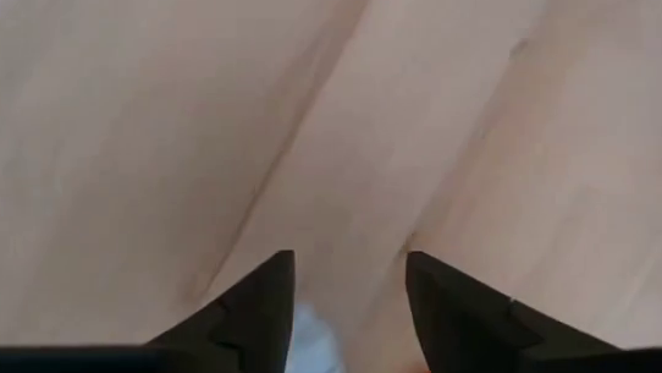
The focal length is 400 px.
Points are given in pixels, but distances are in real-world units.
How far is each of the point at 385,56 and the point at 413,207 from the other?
0.154ft

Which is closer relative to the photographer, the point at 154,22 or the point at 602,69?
the point at 154,22

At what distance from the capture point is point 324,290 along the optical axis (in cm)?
12.4

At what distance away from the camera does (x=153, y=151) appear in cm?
10.6

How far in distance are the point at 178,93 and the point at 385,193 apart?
6.7cm

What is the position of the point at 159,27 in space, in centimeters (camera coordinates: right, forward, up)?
(-4.5, 10.2, 4.1)

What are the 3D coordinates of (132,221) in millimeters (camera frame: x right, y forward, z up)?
(-55, 107, -10)

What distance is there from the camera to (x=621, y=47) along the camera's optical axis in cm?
13.8

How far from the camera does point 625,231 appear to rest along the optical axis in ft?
0.496

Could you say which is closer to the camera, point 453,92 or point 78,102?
point 78,102

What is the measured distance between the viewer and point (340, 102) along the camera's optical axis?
11.7 centimetres

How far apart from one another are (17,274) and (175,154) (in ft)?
0.174

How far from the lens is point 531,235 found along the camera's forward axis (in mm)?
141

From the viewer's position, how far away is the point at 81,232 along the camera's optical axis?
104 millimetres

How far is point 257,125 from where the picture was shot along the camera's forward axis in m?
0.112

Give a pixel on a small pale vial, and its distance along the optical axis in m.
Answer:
(314, 365), 0.122 m

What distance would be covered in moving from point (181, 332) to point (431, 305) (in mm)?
53

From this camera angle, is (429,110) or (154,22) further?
(429,110)
